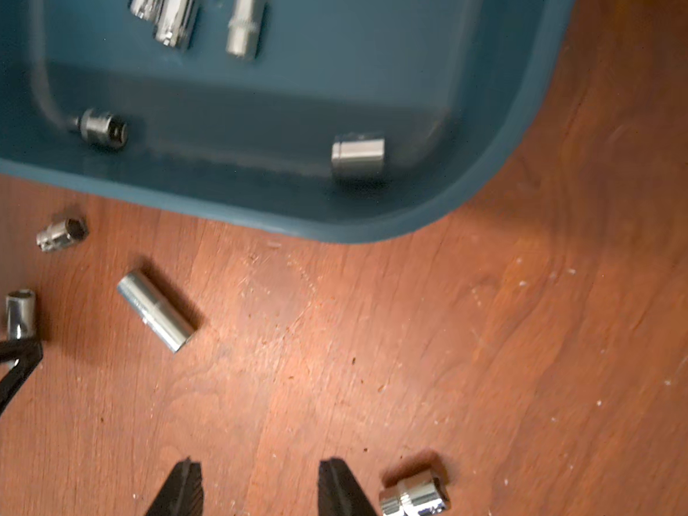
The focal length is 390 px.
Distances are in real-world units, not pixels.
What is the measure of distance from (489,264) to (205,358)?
0.487 ft

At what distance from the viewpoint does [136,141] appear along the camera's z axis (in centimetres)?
18.6

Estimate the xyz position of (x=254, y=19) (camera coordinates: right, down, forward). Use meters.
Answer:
(-0.040, -0.096, 0.165)

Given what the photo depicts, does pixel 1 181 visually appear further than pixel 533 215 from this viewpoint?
Yes

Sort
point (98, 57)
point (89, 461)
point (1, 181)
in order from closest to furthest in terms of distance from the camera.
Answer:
1. point (98, 57)
2. point (1, 181)
3. point (89, 461)

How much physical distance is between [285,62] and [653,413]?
20.3 cm

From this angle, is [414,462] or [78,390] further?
[78,390]

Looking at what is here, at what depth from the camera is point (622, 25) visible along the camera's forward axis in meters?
0.160

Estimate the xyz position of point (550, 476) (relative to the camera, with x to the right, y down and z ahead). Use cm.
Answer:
(8.8, 9.0, 19.3)

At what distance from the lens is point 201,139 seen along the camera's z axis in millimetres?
182

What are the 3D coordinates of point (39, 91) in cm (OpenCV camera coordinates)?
(-16.7, -8.6, 18.7)

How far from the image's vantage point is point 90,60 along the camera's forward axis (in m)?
0.182

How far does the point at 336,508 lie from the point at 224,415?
147 millimetres

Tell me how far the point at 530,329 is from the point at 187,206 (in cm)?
14.8

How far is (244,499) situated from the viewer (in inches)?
8.67

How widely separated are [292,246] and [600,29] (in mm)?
137

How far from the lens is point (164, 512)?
0.215 feet

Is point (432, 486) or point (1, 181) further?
point (1, 181)

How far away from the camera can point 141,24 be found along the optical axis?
177 mm

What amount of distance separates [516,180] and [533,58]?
0.238 ft

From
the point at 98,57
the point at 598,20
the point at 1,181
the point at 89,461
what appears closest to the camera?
the point at 598,20

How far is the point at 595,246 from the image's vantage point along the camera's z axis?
0.571ft

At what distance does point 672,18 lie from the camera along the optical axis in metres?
0.159
